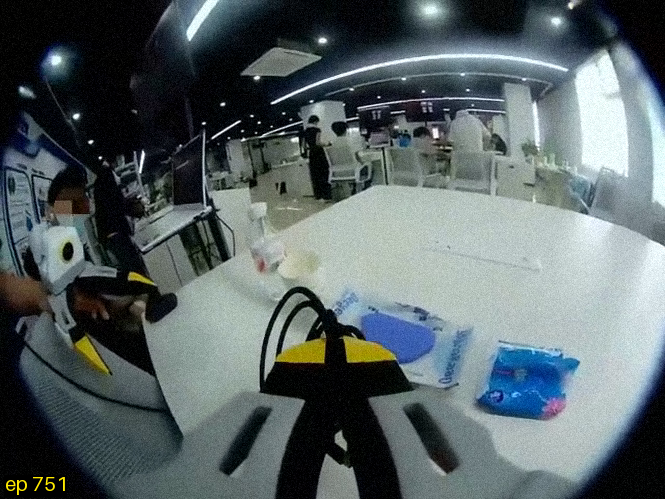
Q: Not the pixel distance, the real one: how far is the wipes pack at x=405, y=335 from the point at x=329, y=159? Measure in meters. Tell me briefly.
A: My estimate is 2.92 metres.
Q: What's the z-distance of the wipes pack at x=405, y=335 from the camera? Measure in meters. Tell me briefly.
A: That's 0.27 metres.
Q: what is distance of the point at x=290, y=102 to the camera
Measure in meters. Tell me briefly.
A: Estimated at 5.04 metres.
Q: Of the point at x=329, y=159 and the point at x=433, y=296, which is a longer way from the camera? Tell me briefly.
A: The point at x=329, y=159 is more distant.
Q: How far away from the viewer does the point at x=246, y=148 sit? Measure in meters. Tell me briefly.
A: I'd estimate 5.28 metres.
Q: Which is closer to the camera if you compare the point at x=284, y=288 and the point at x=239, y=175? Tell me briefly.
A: The point at x=284, y=288 is nearer the lens.
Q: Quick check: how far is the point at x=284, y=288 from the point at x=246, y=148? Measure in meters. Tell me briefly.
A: ~6.08 metres
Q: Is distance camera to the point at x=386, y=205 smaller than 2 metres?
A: yes
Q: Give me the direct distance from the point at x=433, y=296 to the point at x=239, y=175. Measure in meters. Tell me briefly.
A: That's roughly 6.14 metres.
